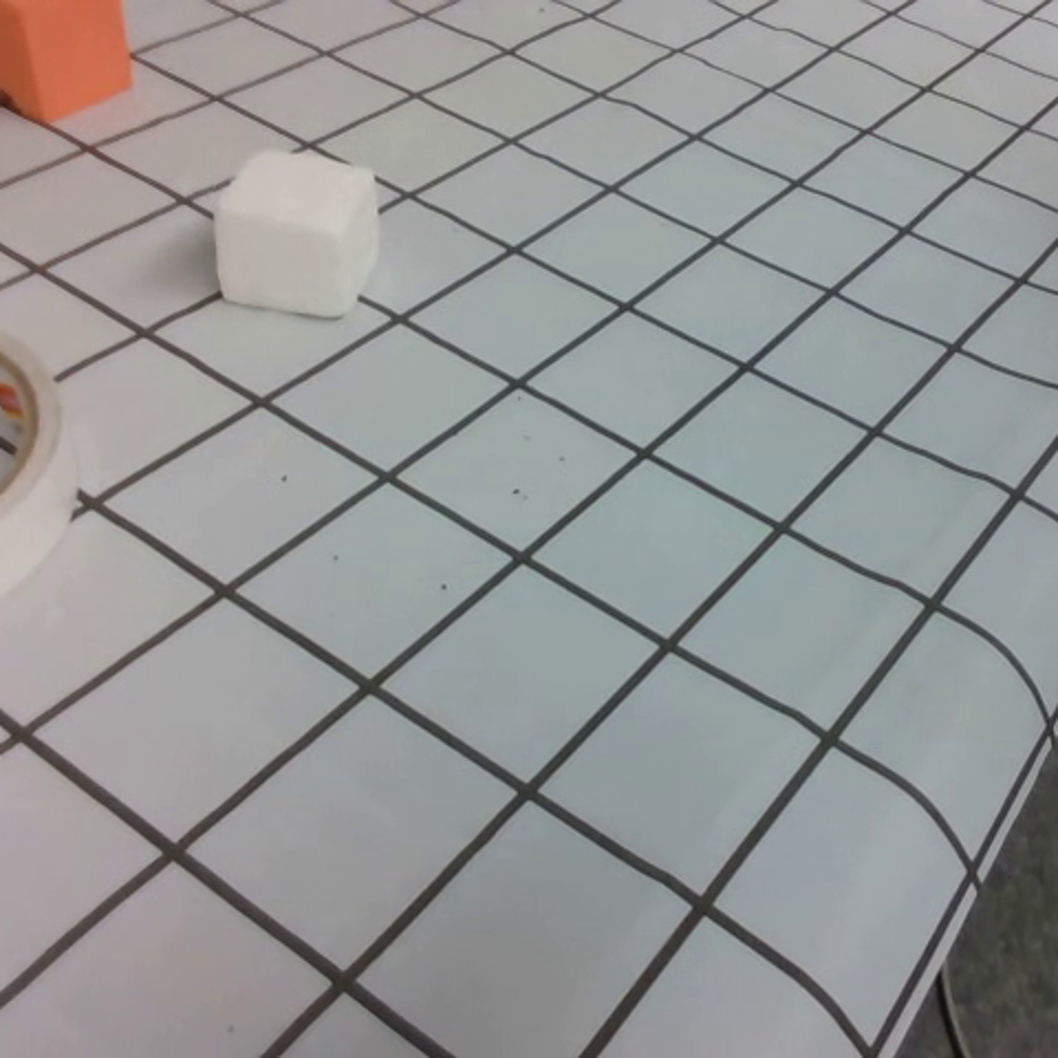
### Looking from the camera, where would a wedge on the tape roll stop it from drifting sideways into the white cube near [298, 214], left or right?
Right.

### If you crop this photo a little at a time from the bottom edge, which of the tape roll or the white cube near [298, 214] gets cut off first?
The tape roll.

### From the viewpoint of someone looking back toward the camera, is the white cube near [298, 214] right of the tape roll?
No.

